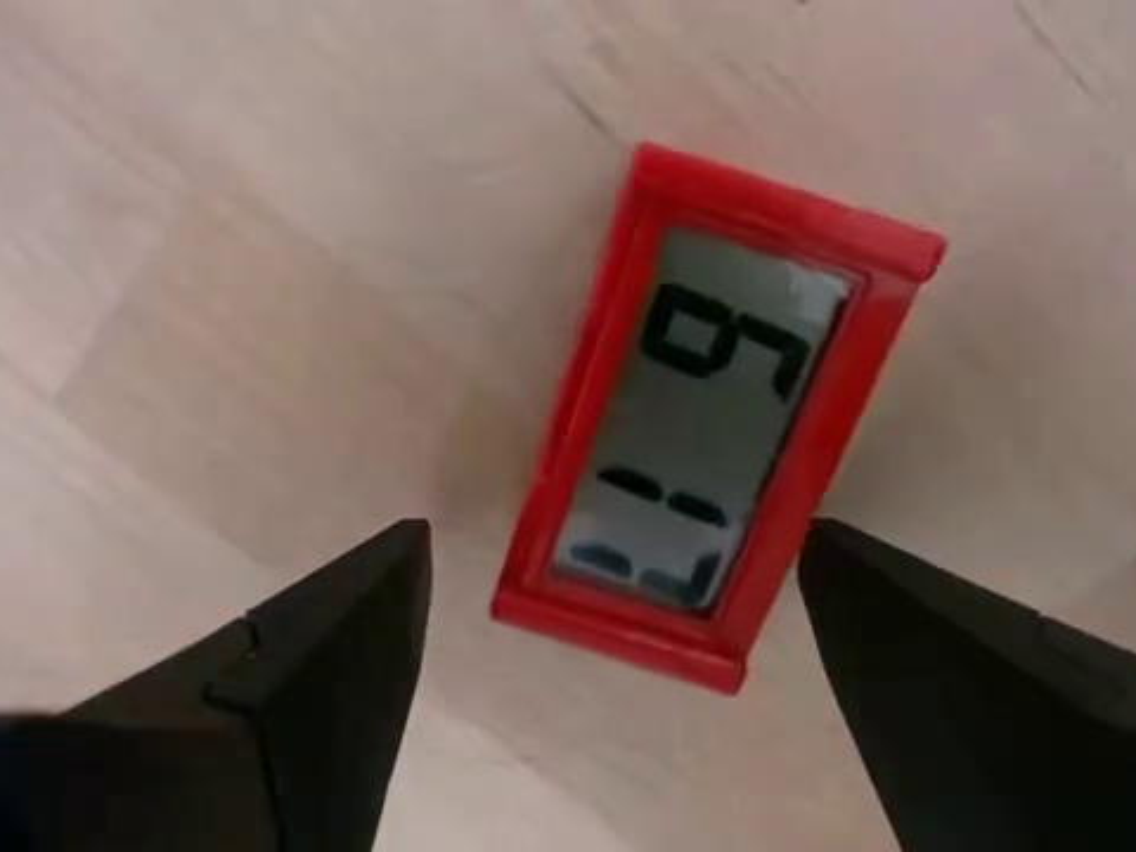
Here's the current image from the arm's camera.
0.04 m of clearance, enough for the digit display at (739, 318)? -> Yes.
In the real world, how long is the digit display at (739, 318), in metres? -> 0.045 m.
